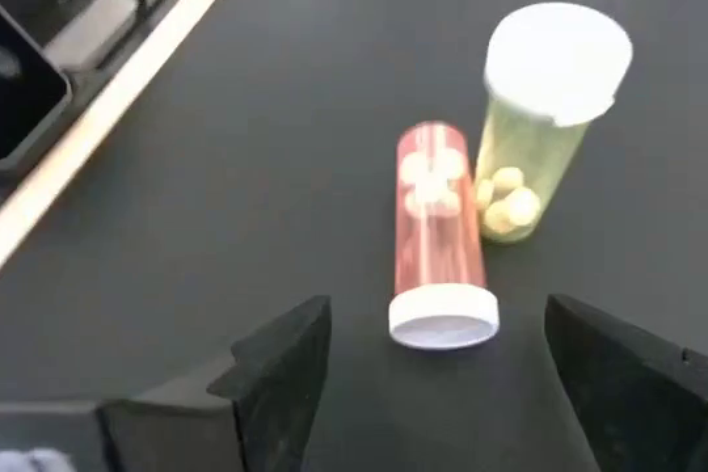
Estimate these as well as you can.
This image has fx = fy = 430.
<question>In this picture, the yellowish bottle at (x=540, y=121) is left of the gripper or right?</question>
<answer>right</answer>
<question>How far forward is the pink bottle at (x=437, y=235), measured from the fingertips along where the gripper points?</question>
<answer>approx. 0.6 cm</answer>
